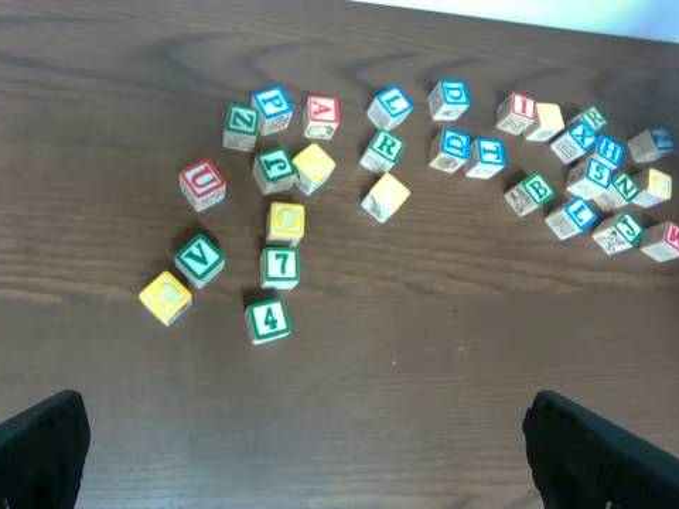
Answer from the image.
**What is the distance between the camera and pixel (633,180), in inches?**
21.0

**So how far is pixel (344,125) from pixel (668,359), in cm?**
42.6

